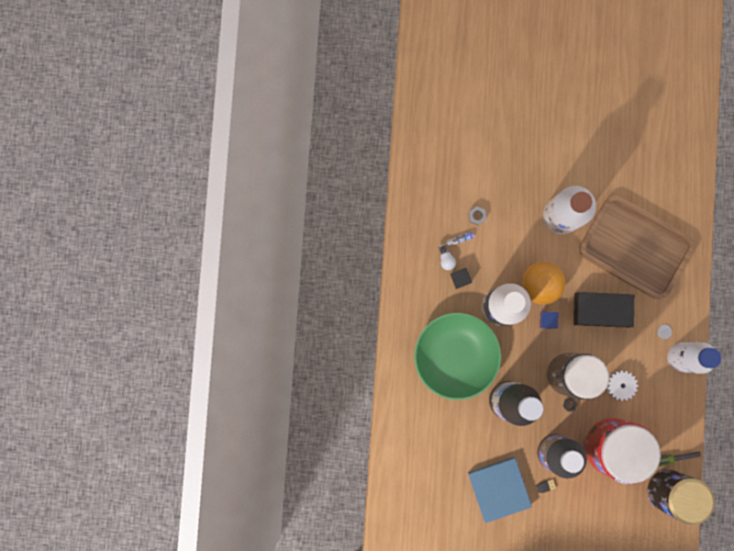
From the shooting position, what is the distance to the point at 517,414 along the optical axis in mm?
1408

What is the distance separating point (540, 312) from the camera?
1.586 meters

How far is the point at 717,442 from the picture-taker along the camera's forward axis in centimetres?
244.7

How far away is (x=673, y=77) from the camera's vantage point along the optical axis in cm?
162.2

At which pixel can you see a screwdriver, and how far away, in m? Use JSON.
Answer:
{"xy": [672, 458], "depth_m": 1.563}

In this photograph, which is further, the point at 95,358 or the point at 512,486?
the point at 95,358

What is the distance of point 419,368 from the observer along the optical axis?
5.124 ft

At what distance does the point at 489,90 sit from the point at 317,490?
1199mm

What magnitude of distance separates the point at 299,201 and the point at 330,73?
405 millimetres

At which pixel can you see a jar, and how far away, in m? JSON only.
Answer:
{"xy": [622, 450], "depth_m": 1.461}

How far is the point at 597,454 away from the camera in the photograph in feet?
4.870

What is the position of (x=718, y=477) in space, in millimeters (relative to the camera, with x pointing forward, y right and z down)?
(2441, 852, 490)

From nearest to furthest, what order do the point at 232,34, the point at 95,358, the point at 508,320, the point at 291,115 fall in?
the point at 232,34
the point at 508,320
the point at 291,115
the point at 95,358

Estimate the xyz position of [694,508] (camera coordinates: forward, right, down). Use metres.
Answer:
(1.453, 0.471, 0.335)

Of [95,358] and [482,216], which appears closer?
[482,216]

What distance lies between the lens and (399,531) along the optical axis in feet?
5.153

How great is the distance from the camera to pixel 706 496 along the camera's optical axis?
4.770 ft

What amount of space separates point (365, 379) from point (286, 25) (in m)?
1.004

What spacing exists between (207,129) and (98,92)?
289 mm
